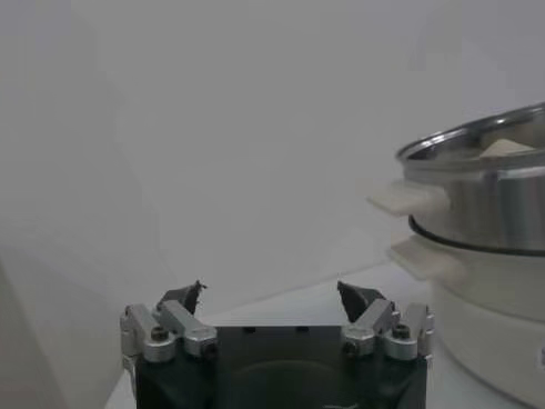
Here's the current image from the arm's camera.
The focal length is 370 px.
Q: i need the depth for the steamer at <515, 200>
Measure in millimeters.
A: 263
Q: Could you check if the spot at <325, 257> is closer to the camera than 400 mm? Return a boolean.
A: false
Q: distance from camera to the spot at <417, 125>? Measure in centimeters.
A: 63.1
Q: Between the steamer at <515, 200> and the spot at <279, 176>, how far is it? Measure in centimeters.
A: 40.0
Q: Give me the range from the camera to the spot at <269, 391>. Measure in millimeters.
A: 125
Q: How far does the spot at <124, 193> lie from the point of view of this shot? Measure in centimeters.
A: 61.1
